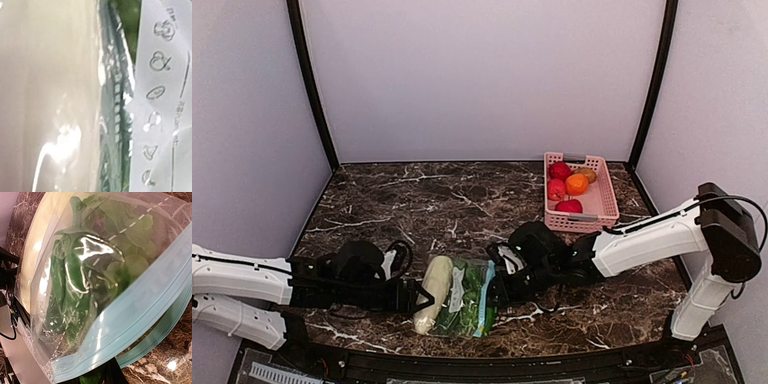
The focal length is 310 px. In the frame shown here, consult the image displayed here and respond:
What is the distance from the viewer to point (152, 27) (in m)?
0.13

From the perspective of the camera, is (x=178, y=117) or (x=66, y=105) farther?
(x=178, y=117)

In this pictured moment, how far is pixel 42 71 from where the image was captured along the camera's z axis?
0.10 meters

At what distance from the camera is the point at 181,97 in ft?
0.44

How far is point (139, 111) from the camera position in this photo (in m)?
0.13

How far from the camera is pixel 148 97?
132 millimetres

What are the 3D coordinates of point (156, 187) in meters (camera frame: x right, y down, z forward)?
(0.029, 0.042, 0.141)

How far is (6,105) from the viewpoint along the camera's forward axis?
9.3 centimetres

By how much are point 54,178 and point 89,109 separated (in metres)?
0.03

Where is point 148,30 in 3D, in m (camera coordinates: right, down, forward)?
(0.022, -0.027, 0.127)

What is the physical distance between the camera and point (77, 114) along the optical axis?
10.3cm

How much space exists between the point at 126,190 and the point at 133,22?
0.07m

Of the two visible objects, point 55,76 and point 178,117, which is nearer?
point 55,76

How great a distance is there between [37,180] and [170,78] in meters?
0.07

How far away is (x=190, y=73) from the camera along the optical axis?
131 mm

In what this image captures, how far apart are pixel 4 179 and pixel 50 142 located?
0.063ft

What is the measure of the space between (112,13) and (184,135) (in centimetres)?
6.3

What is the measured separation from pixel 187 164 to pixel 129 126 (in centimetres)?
3.8

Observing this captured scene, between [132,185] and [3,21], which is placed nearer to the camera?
[3,21]

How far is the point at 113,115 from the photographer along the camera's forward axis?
12.6 centimetres

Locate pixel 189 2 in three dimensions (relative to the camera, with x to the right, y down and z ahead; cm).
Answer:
(4.4, -4.2, 13.5)
